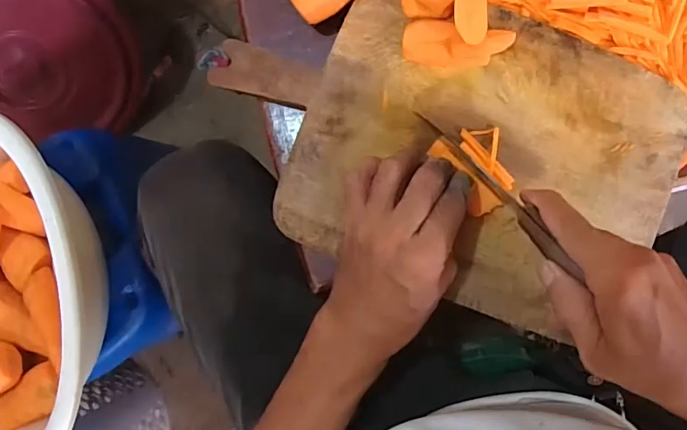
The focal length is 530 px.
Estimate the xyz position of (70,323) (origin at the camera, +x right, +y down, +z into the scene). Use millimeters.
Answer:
(-233, 79, 397)

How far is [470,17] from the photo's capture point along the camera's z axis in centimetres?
37.9

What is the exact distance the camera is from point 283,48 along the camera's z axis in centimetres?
43.4

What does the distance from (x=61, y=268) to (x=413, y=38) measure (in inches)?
13.11

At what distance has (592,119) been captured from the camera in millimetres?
381

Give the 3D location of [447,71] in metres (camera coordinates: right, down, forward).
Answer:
(0.076, -0.113, 0.399)

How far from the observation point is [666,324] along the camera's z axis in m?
0.25

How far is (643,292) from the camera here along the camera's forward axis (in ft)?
0.84

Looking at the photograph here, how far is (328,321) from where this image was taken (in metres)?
0.38

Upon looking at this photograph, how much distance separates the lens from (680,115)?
364 mm

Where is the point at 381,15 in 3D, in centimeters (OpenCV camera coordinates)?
(2.4, -15.9, 40.5)

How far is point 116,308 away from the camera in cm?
54.7

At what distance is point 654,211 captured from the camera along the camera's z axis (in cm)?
36.9
